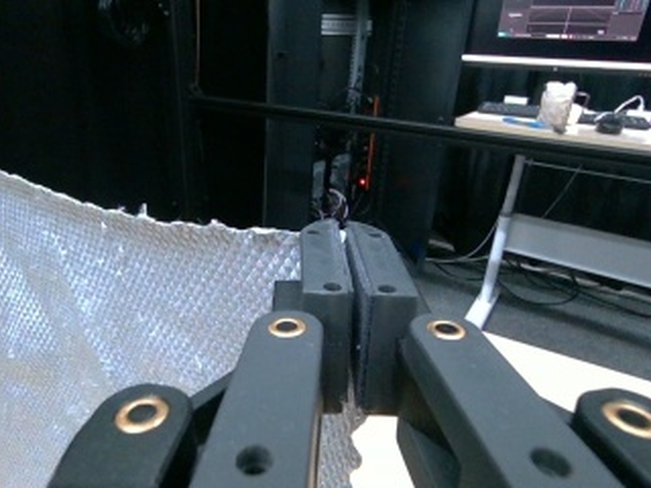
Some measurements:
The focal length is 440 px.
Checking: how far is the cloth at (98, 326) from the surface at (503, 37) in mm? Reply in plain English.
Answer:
Taking depth into account, the cloth at (98, 326) and the surface at (503, 37) are 1543 millimetres apart.
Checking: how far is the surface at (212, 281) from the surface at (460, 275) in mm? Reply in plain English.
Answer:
Taking depth into account, the surface at (212, 281) and the surface at (460, 275) are 1892 millimetres apart.
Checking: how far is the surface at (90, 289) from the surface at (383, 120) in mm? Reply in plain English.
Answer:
Taking depth into account, the surface at (90, 289) and the surface at (383, 120) are 1037 millimetres apart.
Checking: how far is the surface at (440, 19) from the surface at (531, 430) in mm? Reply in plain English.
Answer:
Taking depth into account, the surface at (440, 19) and the surface at (531, 430) are 1680 millimetres apart.
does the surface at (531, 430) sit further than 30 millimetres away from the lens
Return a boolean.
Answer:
True
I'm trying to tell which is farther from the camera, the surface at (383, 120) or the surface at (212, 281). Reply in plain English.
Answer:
When the surface at (383, 120) and the surface at (212, 281) are compared by camera distance, the farther is the surface at (383, 120).
